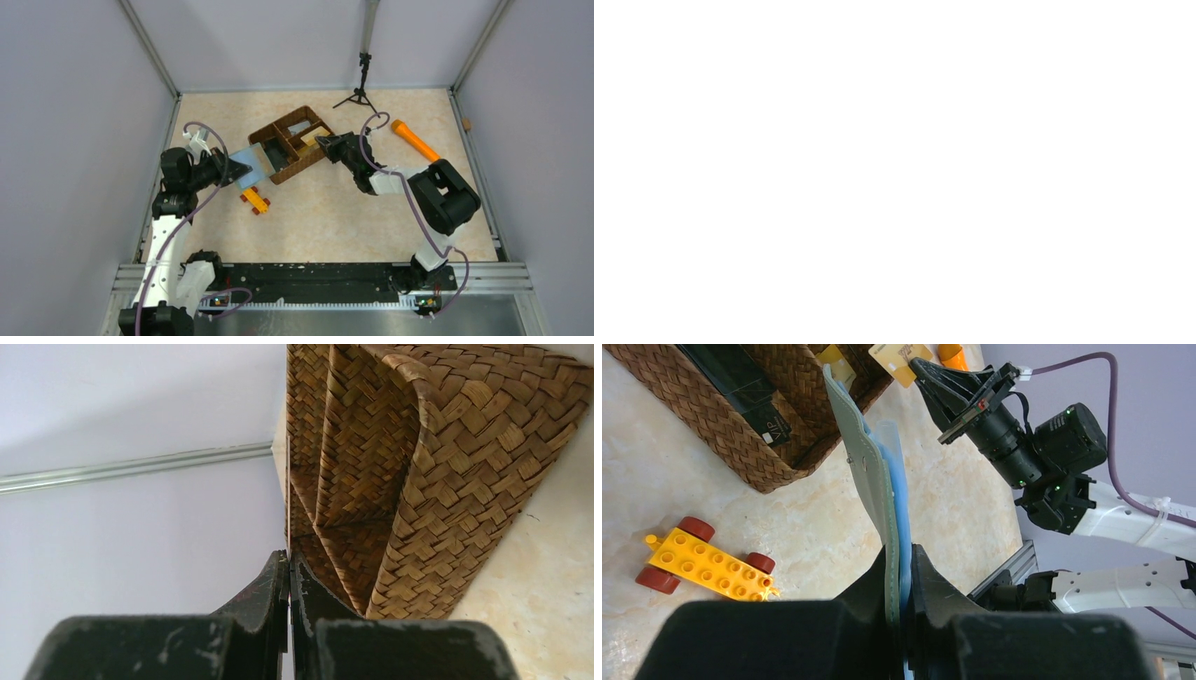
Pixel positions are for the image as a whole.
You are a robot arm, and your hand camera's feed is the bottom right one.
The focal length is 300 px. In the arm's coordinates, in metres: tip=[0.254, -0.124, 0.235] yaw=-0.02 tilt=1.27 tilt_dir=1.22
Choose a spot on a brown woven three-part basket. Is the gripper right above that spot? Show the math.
Brown woven three-part basket: pixel (707, 421)
Where the gripper would land: (752, 570)
Error right in the picture ≈ -0.058 m
Error up in the picture ≈ 0.122 m
Picture right, in the arm's axes = (cos(yaw), sin(yaw)) = (cos(-0.02), sin(-0.02)) = (1.000, -0.020)
Picture up, in the arm's axes = (-sin(yaw), cos(yaw)) = (0.020, 1.000)
Move = error right × picture right + error up × picture up = -0.058 × (1.000, -0.020) + 0.122 × (0.020, 1.000) = (-0.056, 0.123) m
New position = tip + move = (0.254, -0.124) + (-0.056, 0.123) = (0.198, -0.001) m
Distance to move = √((-0.056)² + 0.123²) = 0.135 m
Lined up (within 0.02 m)? 0.135 ≥ 0.02, so no
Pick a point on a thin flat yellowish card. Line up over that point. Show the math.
Thin flat yellowish card: pixel (899, 360)
Where the gripper would land: (752, 570)
Error right in the picture ≈ 0.089 m
Error up in the picture ≈ 0.226 m
Picture right, in the arm's axes = (cos(yaw), sin(yaw)) = (cos(-0.02), sin(-0.02)) = (1.000, -0.020)
Picture up, in the arm's axes = (-sin(yaw), cos(yaw)) = (0.020, 1.000)
Move = error right × picture right + error up × picture up = 0.089 × (1.000, -0.020) + 0.226 × (0.020, 1.000) = (0.094, 0.224) m
New position = tip + move = (0.254, -0.124) + (0.094, 0.224) = (0.348, 0.100) m
Distance to move = √(0.094² + 0.224²) = 0.243 m
Lined up already (within 0.02 m)? 0.243 ≥ 0.02, so no
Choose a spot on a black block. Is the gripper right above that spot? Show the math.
Black block: pixel (742, 386)
Where the gripper would land: (752, 570)
Error right in the picture ≈ -0.030 m
Error up in the picture ≈ 0.188 m
Picture right, in the arm's axes = (cos(yaw), sin(yaw)) = (cos(-0.02), sin(-0.02)) = (1.000, -0.020)
Picture up, in the arm's axes = (-sin(yaw), cos(yaw)) = (0.020, 1.000)
Move = error right × picture right + error up × picture up = -0.030 × (1.000, -0.020) + 0.188 × (0.020, 1.000) = (-0.026, 0.189) m
New position = tip + move = (0.254, -0.124) + (-0.026, 0.189) = (0.228, 0.065) m
Distance to move = √((-0.026)² + 0.189²) = 0.191 m
Lined up (within 0.02 m)? 0.191 ≥ 0.02, so no
